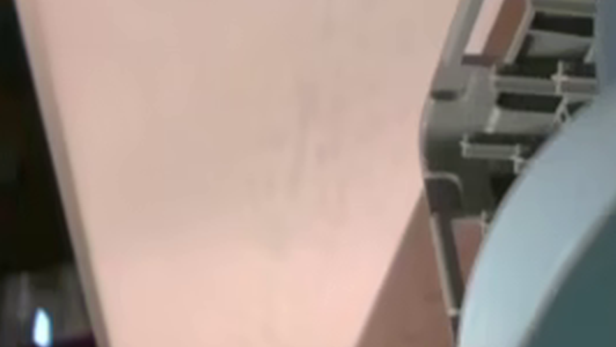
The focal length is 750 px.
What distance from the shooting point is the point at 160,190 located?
2.683ft

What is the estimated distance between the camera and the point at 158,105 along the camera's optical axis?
0.707 meters

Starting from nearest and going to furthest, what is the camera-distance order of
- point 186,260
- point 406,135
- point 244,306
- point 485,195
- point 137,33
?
point 485,195 < point 137,33 < point 406,135 < point 186,260 < point 244,306

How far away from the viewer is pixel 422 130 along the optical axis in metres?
0.473

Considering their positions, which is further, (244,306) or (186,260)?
(244,306)

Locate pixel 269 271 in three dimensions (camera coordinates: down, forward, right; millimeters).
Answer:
(123, 964, -43)

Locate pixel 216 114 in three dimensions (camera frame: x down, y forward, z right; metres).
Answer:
(-0.054, 0.715, -0.079)

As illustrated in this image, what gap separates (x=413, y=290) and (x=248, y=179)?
0.736 feet

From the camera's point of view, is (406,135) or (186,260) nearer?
(406,135)

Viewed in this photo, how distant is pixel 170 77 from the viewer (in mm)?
678

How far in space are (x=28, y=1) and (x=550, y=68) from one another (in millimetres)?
400

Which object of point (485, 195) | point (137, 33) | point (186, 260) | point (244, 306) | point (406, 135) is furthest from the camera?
point (244, 306)

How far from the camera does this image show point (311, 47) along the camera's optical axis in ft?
2.115

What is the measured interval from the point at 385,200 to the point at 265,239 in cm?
15.7

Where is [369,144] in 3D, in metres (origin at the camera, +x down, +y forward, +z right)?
(-0.029, 0.753, 0.063)

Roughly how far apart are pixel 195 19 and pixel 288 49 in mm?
77

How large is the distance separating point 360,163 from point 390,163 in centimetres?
3.1

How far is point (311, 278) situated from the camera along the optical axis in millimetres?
984

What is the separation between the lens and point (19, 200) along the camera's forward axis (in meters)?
1.694

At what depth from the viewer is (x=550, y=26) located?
1.322 ft

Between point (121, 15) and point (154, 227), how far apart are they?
0.318 metres

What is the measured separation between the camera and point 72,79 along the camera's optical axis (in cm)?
68.2

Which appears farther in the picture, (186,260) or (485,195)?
(186,260)
